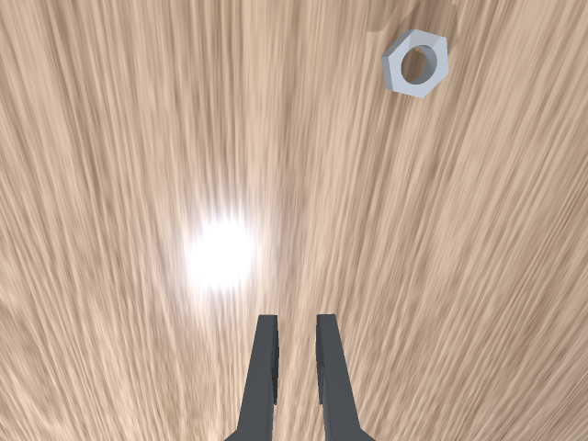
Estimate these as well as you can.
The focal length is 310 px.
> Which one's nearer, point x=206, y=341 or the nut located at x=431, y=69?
the nut located at x=431, y=69
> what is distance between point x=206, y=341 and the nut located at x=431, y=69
about 29.2 cm
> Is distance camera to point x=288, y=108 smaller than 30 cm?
yes
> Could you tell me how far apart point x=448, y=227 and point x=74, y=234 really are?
about 29.6 cm
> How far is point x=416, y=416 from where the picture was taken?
about 36.8 cm
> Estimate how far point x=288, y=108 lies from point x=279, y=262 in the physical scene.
about 12.3 cm
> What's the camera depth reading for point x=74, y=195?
about 23.2 cm
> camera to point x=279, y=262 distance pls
about 26.2 cm
